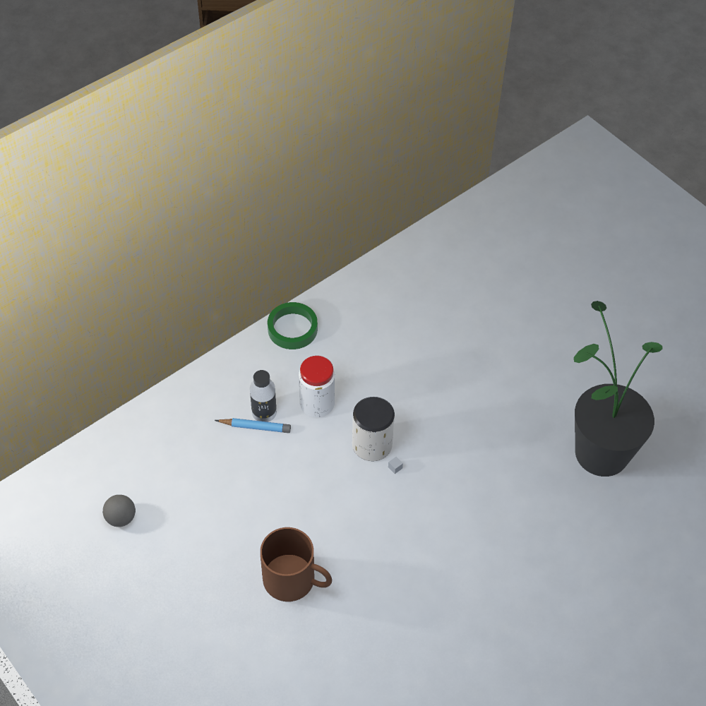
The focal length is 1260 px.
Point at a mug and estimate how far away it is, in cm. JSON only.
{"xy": [289, 560], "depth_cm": 217.8}
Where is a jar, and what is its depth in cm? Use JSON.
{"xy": [316, 386], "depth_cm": 227.0}
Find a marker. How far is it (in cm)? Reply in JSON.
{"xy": [256, 425], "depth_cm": 232.3}
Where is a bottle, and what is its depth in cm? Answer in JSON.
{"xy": [262, 397], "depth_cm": 227.7}
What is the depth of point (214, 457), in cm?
229.9
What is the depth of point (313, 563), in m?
2.11
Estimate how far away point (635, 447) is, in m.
2.18
